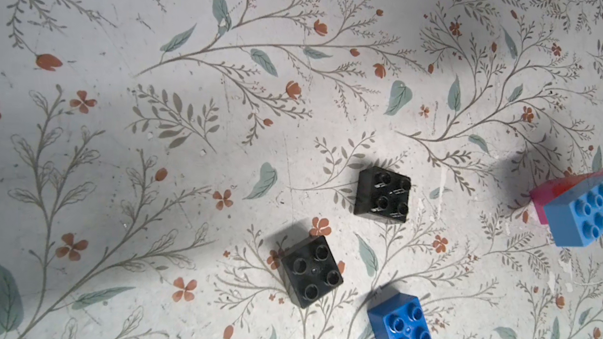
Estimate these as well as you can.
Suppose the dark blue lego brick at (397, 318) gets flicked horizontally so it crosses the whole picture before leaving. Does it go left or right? left
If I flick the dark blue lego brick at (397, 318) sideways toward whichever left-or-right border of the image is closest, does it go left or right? right
